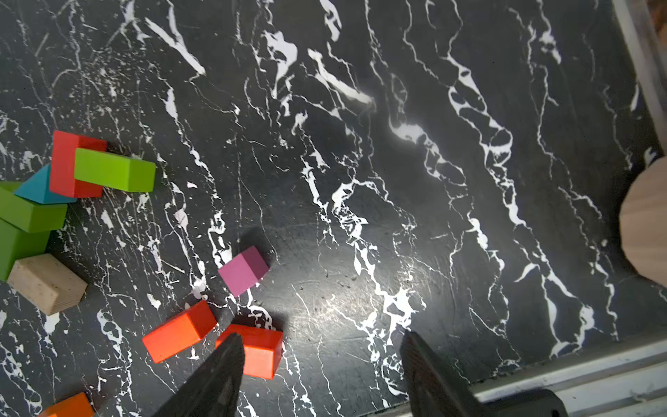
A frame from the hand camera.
[request] Before I do anything, I need to know how wide the green bar located at (103, 168) is.
[reply] About 3.0 cm across.
[request] how wide the red-orange block located at (191, 325) is?
[reply] Around 3.1 cm, I'd say.
[request] Give me the direct distance from the green bar located at (103, 168) to the red-orange block located at (191, 325).
[reply] Around 16.4 cm.
[request] the depth at the red-orange block located at (191, 325)?
[reply] Estimated at 22.7 cm.
